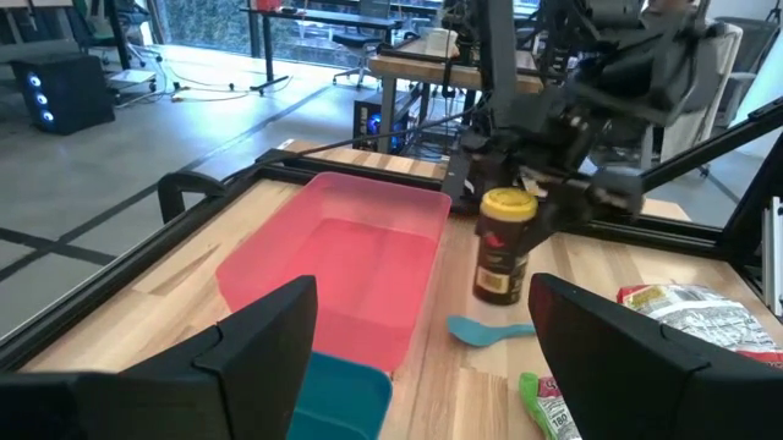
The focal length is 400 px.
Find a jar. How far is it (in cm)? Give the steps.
Location: (502, 246)
Edges: (491, 303), (512, 185)
Apparent size = √((512 - 491)² + (303 - 185)²) = 120 px
Physical size ≈ 12.0 cm
Depth = focal length × physical size / apparent size = 400 × 12.0 / 120 = 40.0 cm
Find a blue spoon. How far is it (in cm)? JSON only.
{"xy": [486, 329], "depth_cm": 40.7}
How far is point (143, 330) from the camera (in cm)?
37.3
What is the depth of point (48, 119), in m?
2.756
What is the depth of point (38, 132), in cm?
280.3
